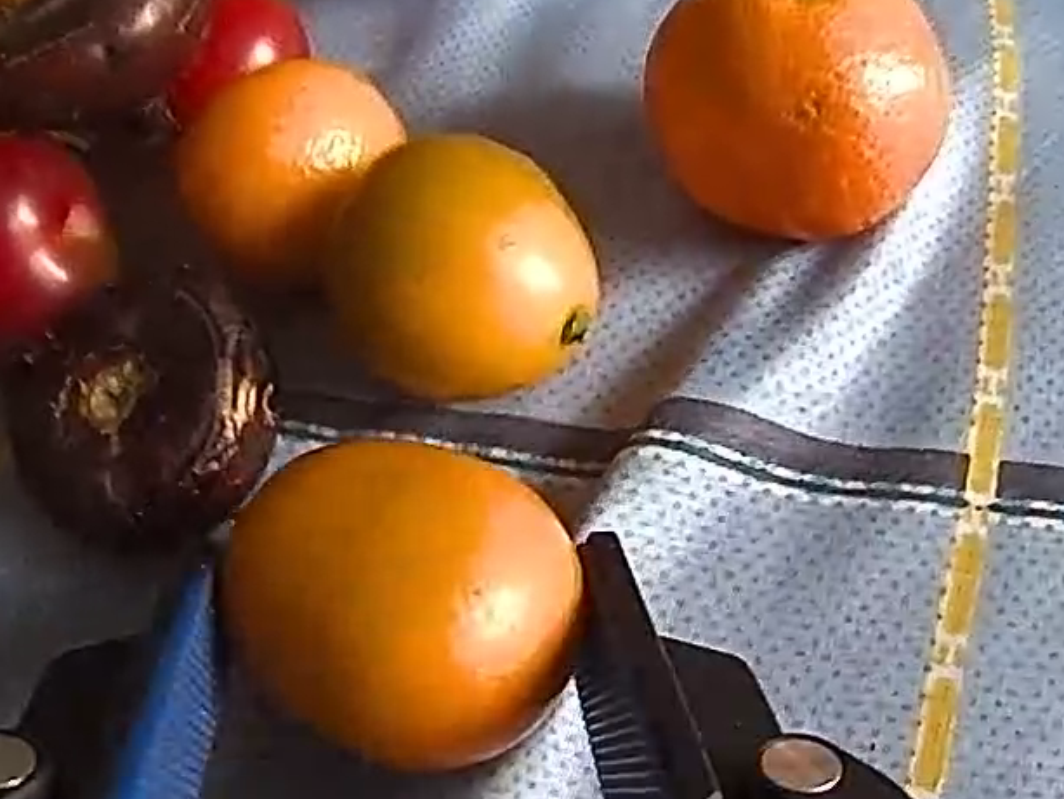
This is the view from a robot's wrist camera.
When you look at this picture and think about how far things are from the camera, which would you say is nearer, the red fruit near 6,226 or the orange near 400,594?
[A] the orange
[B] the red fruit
[A]
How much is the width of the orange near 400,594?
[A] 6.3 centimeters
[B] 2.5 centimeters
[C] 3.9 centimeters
[C]
